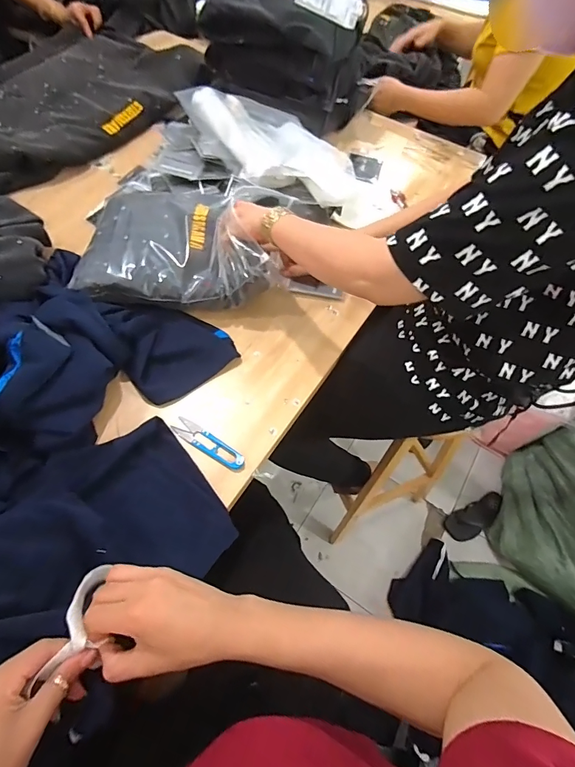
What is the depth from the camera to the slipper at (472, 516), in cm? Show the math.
Edges: (443, 529), (502, 498)
Physical size parallel to the image plane ≈ 21.3 cm
Apparent size = √((502 - 443)² + (529 - 498)²) = 67 px
Focal length ≈ 390 px
Distance from the camera = focal length × physical size / apparent size = 390 × 21.3 / 67 = 124.0 cm
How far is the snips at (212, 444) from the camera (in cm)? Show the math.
Edges: (172, 425), (243, 469)
Physical size parallel to the image plane ≈ 11.9 cm
Apparent size = √((243 - 172)² + (469 - 425)²) = 84 px
Distance from the camera = focal length × physical size / apparent size = 390 × 11.9 / 84 = 55.2 cm
